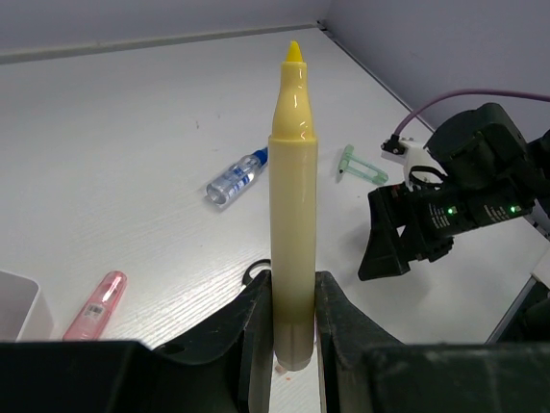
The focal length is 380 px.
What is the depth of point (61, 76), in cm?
51.9
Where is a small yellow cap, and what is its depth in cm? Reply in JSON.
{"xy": [293, 57], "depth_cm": 10.2}
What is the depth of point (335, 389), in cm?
3.2
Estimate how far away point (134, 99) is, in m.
0.54
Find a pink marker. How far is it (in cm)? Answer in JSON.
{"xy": [88, 324], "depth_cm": 34.7}
